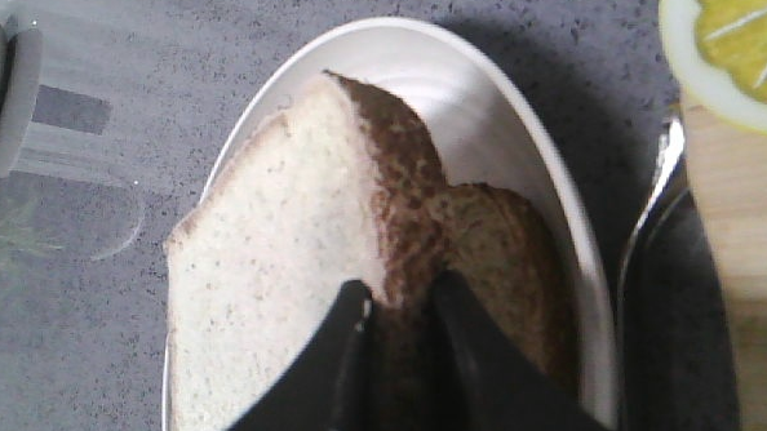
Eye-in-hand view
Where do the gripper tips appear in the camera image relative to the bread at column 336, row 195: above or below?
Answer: Below
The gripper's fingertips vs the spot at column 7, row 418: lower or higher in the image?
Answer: Higher
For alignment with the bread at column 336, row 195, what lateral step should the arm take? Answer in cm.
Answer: 1.5 cm to the left
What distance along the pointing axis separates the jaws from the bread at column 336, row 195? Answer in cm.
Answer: About 1.8 cm
